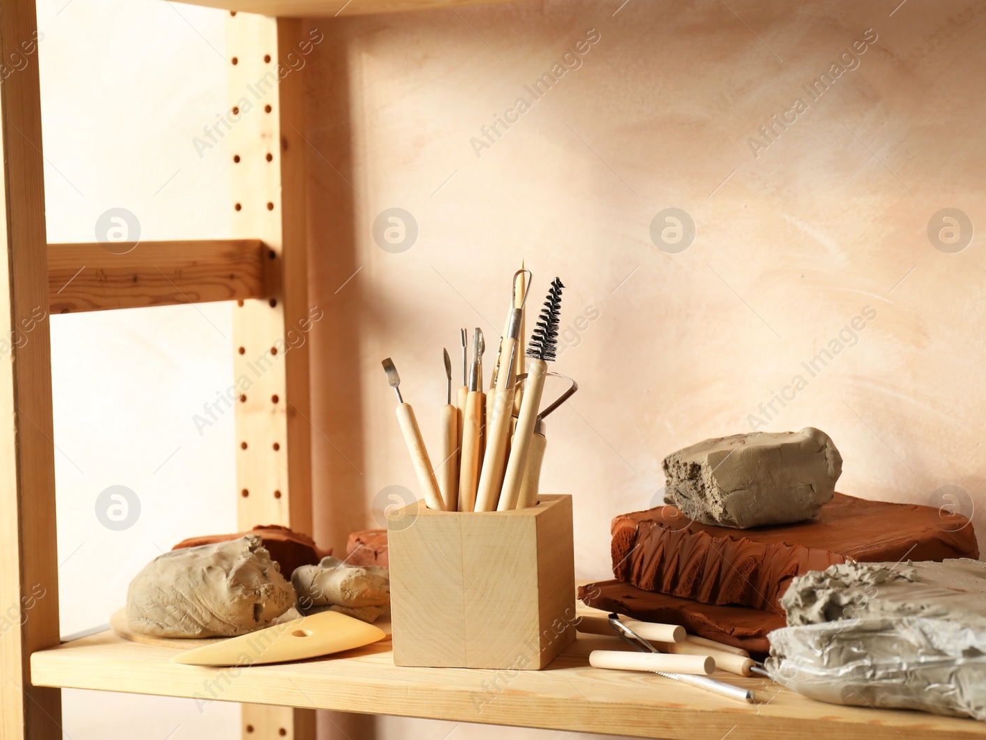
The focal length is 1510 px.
What would you say the width of the wooden handle tool at (471, 431) is, in cm? Say it as you would aloud. one centimetre
I'm wondering whether the square wooden container is less wide than 22 centimetres. Write 1 for yes and 0 for no. 1
I need the actual distance from the block of gray clay at (754, 478) to the wooden handle tool at (471, 431), not the on-screen one. Answer in cm. Say it as you would aloud. eighteen centimetres
What is the longest dimension of the block of gray clay at (754, 478), in cm? Say it as you would aloud. eleven centimetres
How far is the square wooden container from where the picture was taken, in cm? Say it as you would aloud. eighty-five centimetres
